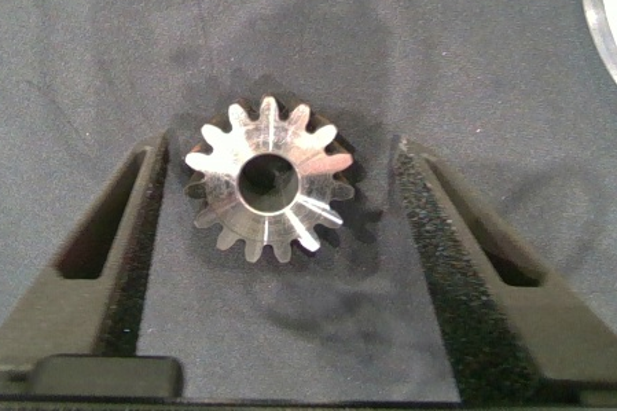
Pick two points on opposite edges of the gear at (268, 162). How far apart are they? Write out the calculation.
Physical span ~ 4.2 cm
Edge pixels: (260, 107), (285, 262)
Apparent span = sqrt((285 - 260)**2 + (262 - 107)**2) = 157 px
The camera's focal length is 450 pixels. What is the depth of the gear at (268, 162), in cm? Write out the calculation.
Distance = focal length * physical span / apparent span = 450 * 4.2 / 157 = 12.0 cm
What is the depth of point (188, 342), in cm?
14.8
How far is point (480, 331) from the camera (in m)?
0.077
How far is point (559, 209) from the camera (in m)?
0.136
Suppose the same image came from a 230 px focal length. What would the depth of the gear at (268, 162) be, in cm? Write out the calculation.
Distance = focal length * physical span / apparent span = 230 * 4.2 / 157 = 6.2 cm
